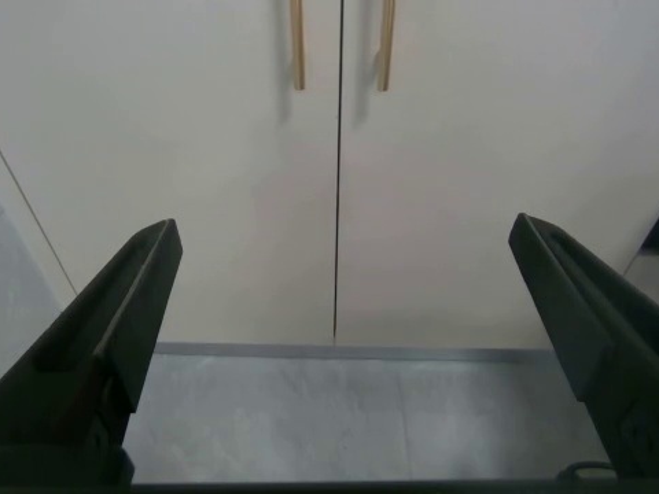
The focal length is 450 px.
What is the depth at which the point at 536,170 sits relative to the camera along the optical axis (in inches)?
20.48

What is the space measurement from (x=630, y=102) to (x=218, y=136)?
42.9 cm

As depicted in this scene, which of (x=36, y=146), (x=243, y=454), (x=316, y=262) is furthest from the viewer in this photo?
(x=243, y=454)

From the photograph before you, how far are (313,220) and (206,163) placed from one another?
0.480ft

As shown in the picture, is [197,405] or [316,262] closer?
[316,262]

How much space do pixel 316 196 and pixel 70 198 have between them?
0.297m

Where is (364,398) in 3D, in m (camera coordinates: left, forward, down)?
(-0.061, 0.793, 0.270)

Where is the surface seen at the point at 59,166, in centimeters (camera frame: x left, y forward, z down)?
(30.9, 49.6, -9.2)

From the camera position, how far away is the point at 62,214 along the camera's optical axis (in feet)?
1.785

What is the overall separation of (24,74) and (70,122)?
5.8 centimetres

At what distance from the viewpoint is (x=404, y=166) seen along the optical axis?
51.0 centimetres

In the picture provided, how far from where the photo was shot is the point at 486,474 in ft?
2.317

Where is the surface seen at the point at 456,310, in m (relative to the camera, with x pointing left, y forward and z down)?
(-0.195, 0.694, 0.098)

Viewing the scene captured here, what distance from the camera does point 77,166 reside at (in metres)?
0.496

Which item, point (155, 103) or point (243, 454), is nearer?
point (155, 103)

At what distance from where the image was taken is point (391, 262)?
617 millimetres

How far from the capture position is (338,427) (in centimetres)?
75.6

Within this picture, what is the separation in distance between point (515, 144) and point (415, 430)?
0.499 metres

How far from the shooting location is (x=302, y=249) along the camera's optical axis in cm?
59.3

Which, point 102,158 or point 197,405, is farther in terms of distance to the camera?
point 197,405

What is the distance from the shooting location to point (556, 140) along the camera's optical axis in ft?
1.617

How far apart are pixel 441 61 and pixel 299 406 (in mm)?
601

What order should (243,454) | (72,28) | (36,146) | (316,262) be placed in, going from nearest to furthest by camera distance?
(72,28) < (36,146) < (316,262) < (243,454)
